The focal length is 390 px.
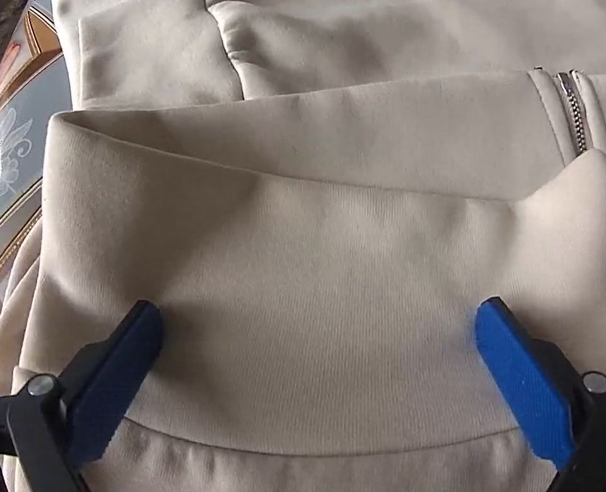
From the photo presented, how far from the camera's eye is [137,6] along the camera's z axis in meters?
0.162

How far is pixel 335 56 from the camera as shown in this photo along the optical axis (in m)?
0.156

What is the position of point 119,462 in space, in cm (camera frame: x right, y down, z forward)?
(-5.5, 6.7, 9.6)

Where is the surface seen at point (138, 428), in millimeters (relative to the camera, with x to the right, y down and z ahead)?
(-50, 56, 101)

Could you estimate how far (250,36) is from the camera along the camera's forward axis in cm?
15.0

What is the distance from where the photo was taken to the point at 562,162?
0.445 ft

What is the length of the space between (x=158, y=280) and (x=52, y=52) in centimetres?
18.1

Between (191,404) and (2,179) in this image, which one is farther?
(2,179)

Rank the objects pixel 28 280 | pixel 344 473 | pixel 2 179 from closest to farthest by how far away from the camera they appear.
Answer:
pixel 344 473 → pixel 28 280 → pixel 2 179

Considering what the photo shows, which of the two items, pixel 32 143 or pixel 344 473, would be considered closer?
pixel 344 473

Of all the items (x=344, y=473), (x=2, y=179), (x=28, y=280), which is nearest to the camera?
(x=344, y=473)

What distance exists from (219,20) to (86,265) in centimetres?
12.0

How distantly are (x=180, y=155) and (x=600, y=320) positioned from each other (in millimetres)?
151

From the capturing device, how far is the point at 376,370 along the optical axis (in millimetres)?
108

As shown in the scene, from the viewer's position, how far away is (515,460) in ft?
0.307

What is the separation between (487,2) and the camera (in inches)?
7.34

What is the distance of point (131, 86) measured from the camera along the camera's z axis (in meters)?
0.141

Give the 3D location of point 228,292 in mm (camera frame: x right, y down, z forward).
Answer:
(-23, 14, 117)

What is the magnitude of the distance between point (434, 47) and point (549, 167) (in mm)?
84

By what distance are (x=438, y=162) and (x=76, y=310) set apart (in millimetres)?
135

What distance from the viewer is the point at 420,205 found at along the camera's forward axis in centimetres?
13.0

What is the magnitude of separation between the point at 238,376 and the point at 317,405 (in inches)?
0.94

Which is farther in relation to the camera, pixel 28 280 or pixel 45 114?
pixel 45 114
